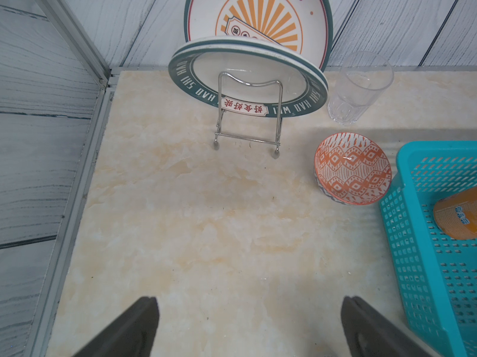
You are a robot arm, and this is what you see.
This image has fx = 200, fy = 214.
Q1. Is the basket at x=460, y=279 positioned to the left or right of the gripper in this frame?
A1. Right

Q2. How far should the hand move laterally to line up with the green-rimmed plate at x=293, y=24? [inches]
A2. Right by 2.5 inches

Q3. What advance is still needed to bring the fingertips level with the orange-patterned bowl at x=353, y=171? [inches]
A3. About 10.1 inches

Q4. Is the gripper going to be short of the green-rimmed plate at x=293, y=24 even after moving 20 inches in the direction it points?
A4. No

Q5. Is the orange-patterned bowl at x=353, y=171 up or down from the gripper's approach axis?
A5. Down

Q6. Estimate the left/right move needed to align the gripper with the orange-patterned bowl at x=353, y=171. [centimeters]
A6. Right by 18.8 centimeters

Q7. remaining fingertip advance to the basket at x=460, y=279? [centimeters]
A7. About 14.7 centimeters

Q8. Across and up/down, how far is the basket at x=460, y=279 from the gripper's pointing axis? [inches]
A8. Right by 12.8 inches; down by 6.3 inches

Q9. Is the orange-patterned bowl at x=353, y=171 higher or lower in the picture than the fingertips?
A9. Higher

